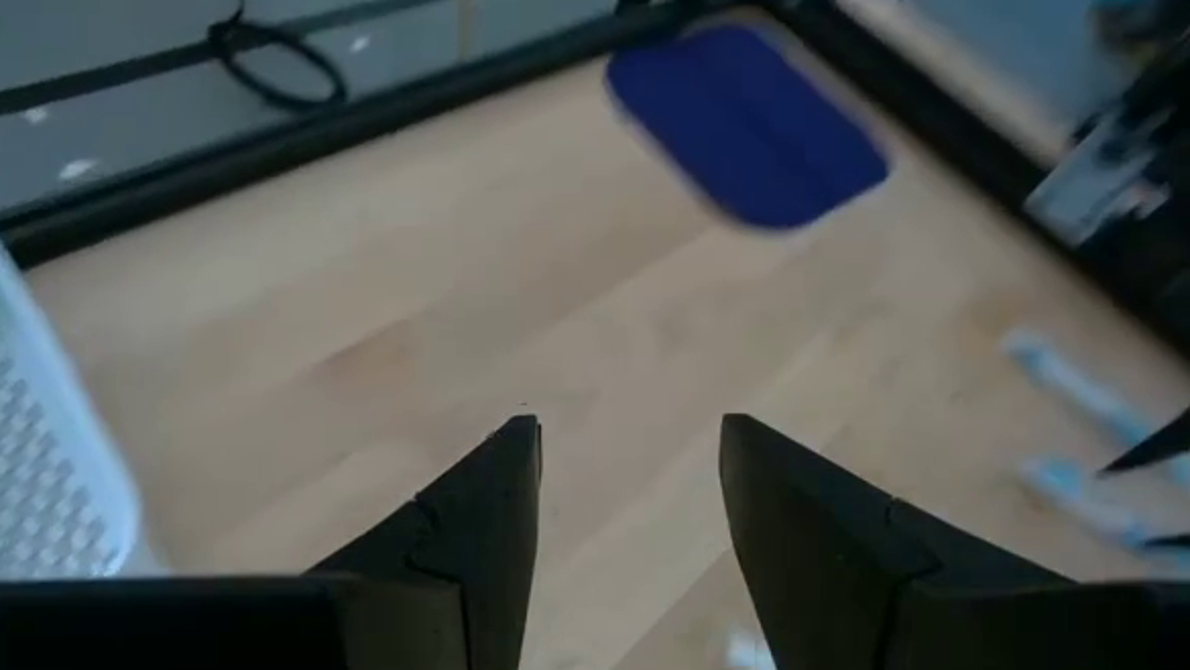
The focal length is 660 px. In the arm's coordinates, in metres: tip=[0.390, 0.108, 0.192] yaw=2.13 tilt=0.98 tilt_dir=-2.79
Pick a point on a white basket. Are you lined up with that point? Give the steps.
White basket: at (37, 495)
Going straight down, the gripper lands at: (454, 636)
Error right in the image ≈ -0.165 m
Error up in the image ≈ 0.042 m
Image right, in the arm's axes = (cos(yaw), sin(yaw)) = (cos(2.13), sin(2.13)) = (-0.531, 0.848)
Image up, in the arm's axes = (-sin(yaw), cos(yaw)) = (-0.848, -0.531)
Move = error right × image right + error up × image up = -0.165 × (-0.531, 0.848) + 0.042 × (-0.848, -0.531) = (0.052, -0.162) m
Goal = tip + move = (0.390, 0.108) + (0.052, -0.162) = (0.442, -0.054) m
Distance to move = √(0.052² + (-0.162)²) = 0.170 m
Lined up (within 0.02 m)? 0.170 ≥ 0.02, so no
